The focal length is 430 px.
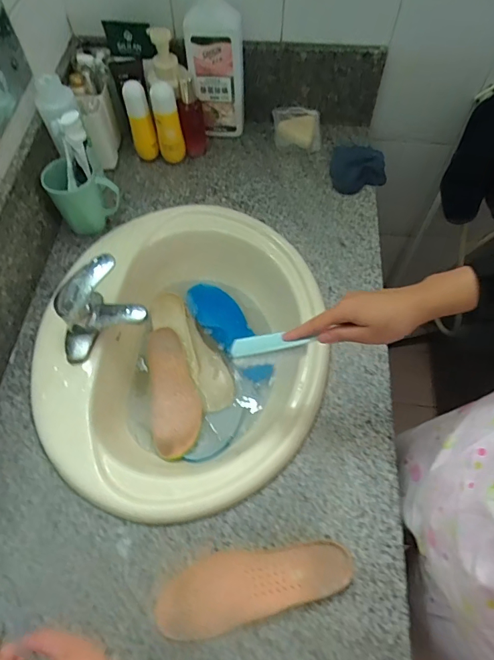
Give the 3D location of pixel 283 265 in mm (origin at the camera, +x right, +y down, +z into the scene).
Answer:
(63, -110, 742)

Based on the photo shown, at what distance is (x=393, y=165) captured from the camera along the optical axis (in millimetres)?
1013

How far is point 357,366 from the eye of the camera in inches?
25.98

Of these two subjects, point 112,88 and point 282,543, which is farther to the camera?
point 112,88

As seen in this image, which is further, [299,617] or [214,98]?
[214,98]

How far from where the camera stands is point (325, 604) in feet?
1.668

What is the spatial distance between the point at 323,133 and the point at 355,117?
0.248ft

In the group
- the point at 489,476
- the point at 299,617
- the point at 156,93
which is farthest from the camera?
the point at 156,93

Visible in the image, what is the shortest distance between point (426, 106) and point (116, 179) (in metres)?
0.675

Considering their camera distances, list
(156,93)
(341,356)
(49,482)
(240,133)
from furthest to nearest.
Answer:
(240,133), (156,93), (341,356), (49,482)

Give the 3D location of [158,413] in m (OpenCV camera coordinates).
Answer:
(-0.145, 0.138, 0.708)

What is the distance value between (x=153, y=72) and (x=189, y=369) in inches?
20.46

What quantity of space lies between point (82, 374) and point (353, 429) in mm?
402

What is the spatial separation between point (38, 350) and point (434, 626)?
0.667 metres

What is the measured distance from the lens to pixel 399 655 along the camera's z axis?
485 millimetres

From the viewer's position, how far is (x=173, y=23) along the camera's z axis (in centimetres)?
76.0

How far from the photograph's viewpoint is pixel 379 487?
576 millimetres

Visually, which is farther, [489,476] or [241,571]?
[241,571]

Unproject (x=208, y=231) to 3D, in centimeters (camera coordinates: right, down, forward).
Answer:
(-6.9, -17.7, 78.3)

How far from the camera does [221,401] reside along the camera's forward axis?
0.719 meters

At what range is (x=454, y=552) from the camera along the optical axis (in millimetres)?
415

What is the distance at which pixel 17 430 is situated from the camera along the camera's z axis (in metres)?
0.616

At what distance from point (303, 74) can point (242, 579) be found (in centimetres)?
83.0
